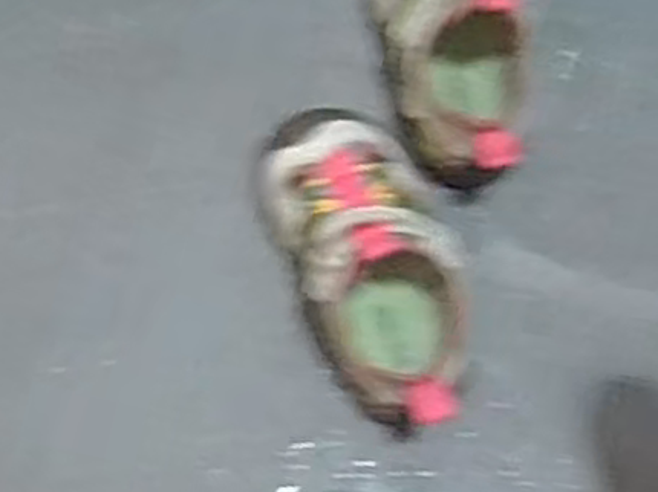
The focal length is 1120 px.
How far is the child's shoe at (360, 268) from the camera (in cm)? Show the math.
Edges: (305, 110), (440, 422)
Real span across the line of sight ~ 15.9 cm
Apparent span = sqrt((440 - 305)**2 + (422 - 110)**2) = 340 px
Distance from the camera = focal length * real span / apparent span = 1120 * 15.9 / 340 = 52.4 cm
